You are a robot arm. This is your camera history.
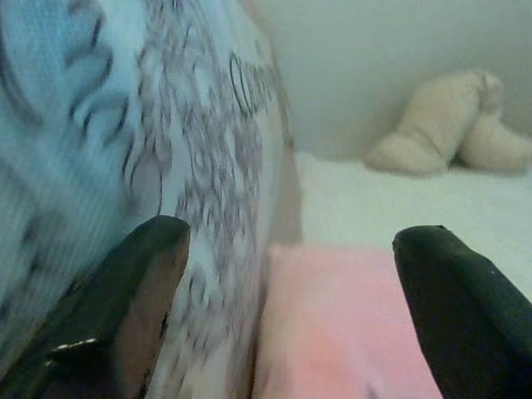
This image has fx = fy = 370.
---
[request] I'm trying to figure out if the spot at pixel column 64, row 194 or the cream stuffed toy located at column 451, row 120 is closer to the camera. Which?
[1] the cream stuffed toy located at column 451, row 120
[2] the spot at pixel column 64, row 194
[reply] [2] the spot at pixel column 64, row 194
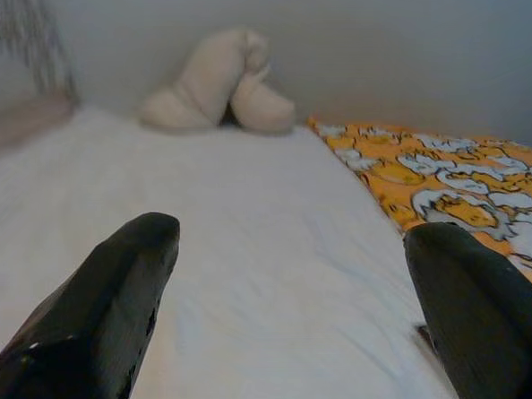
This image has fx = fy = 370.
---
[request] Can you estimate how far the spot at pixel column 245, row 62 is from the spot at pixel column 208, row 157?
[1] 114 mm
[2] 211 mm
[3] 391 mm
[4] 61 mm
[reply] [3] 391 mm
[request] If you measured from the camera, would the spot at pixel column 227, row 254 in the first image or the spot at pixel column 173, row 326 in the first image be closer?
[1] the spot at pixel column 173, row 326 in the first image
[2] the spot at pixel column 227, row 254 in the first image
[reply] [1] the spot at pixel column 173, row 326 in the first image
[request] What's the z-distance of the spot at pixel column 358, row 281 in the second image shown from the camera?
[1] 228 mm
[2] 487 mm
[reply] [2] 487 mm
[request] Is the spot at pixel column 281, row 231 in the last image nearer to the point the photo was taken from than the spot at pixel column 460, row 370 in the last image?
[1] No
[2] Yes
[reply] [1] No
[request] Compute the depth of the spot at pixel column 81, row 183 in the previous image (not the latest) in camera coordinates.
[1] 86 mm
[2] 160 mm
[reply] [1] 86 mm
